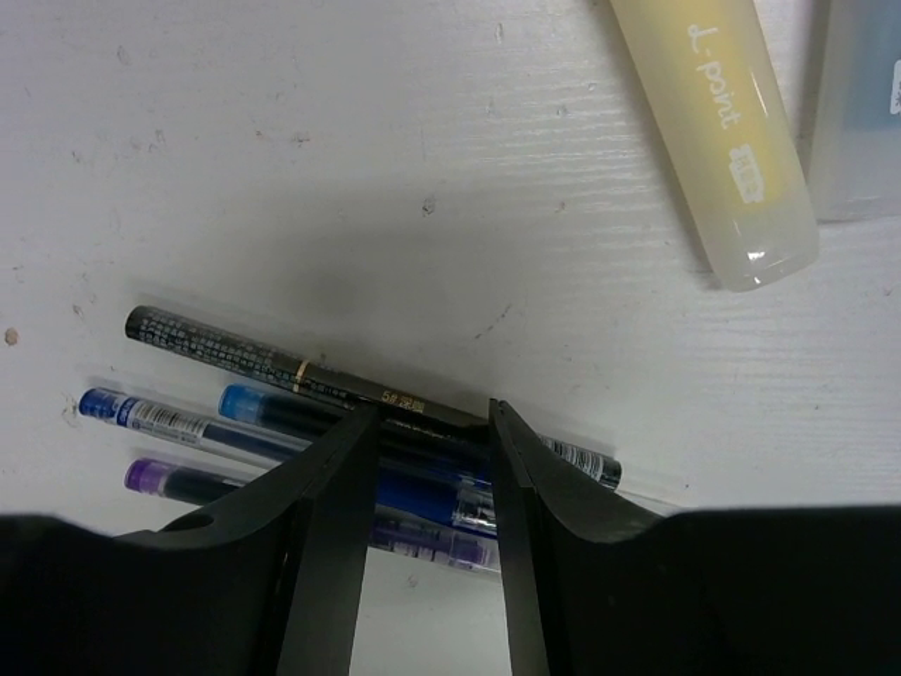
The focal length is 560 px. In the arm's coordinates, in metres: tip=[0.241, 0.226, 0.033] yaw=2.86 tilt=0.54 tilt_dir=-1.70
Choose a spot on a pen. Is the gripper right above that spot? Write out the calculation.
Pen: pixel (404, 535)
Where the gripper would land: (435, 406)
Offset right in the picture ~ -0.011 m
Offset up in the picture ~ -0.046 m
Picture right, in the arm's axes = (cos(yaw), sin(yaw)) = (cos(2.86), sin(2.86)) = (-0.961, 0.278)
Picture up, in the arm's axes = (-sin(yaw), cos(yaw)) = (-0.278, -0.961)
Move = offset right * picture right + offset up * picture up = -0.011 * (-0.961, 0.278) + (-0.046) * (-0.278, -0.961) = (0.023, 0.041) m
Target = tip + move = (0.241, 0.226) + (0.023, 0.041) = (0.264, 0.267) m
Distance to move = sqrt(0.023**2 + 0.041**2) = 0.047 m
Lined up (within 0.02 m)? 0.047 >= 0.02, so no
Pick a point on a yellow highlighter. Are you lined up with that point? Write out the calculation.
Yellow highlighter: pixel (698, 49)
Where the gripper would land: (435, 406)
Offset right in the picture ~ 0.055 m
Offset up in the picture ~ 0.085 m
Picture right, in the arm's axes = (cos(yaw), sin(yaw)) = (cos(2.86), sin(2.86)) = (-0.961, 0.278)
Picture up, in the arm's axes = (-sin(yaw), cos(yaw)) = (-0.278, -0.961)
Move = offset right * picture right + offset up * picture up = 0.055 * (-0.961, 0.278) + 0.085 * (-0.278, -0.961) = (-0.076, -0.066) m
Target = tip + move = (0.241, 0.226) + (-0.076, -0.066) = (0.165, 0.160) m
Distance to move = sqrt((-0.076)**2 + (-0.066)**2) = 0.101 m
Lined up (within 0.02 m)? 0.101 >= 0.02, so no
